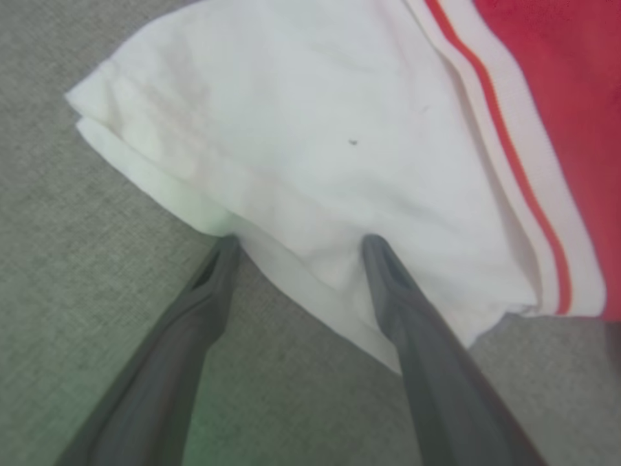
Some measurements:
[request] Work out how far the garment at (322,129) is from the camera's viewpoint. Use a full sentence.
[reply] The garment at (322,129) is at a depth of 9.9 cm.
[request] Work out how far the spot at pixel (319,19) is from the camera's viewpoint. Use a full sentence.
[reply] The spot at pixel (319,19) is at a depth of 10.1 cm.
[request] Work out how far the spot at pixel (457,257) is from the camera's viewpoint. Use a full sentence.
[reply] The spot at pixel (457,257) is at a depth of 9.8 cm.
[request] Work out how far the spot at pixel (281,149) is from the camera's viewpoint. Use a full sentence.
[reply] The spot at pixel (281,149) is at a depth of 9.8 cm.
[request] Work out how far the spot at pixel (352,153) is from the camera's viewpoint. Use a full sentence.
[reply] The spot at pixel (352,153) is at a depth of 10.1 cm.
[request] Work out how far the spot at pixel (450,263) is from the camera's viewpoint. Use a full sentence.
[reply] The spot at pixel (450,263) is at a depth of 9.8 cm.
